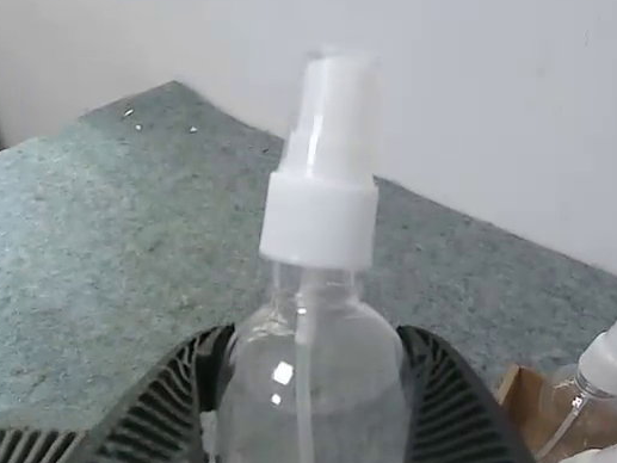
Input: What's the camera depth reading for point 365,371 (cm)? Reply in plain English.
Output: From the viewpoint of this photo, point 365,371 is 11.7 centimetres away.
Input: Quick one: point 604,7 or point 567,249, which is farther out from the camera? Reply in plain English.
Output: Depth comparison of point 567,249 and point 604,7: the farther is point 567,249.
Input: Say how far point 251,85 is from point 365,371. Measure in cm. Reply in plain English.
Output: The real-world distance between point 251,85 and point 365,371 is approximately 61.0 centimetres.
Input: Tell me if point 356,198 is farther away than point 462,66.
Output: No.
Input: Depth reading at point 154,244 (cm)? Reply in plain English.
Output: The picture puts point 154,244 at a depth of 51.9 centimetres.
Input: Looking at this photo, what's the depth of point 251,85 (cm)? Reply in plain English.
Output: In this image, the depth of point 251,85 is roughly 68.2 centimetres.
